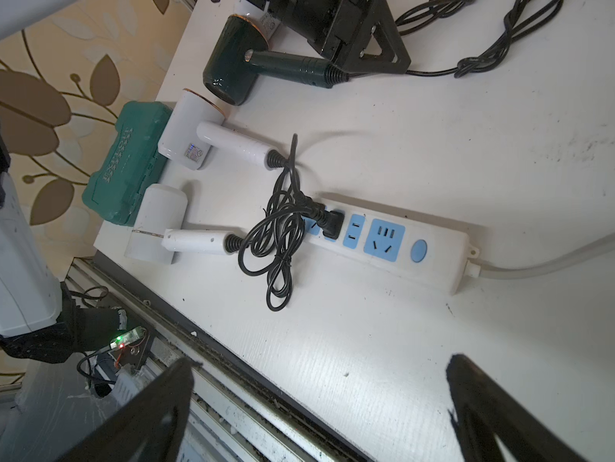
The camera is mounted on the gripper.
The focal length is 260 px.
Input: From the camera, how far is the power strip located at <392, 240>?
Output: 24.0 centimetres
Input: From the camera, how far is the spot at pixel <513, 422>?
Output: 6.6 centimetres
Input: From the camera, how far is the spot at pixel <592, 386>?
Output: 17.6 centimetres
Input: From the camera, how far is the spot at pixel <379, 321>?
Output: 25.7 centimetres
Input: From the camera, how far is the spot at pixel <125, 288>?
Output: 52.5 centimetres
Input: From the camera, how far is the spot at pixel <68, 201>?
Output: 61.2 centimetres
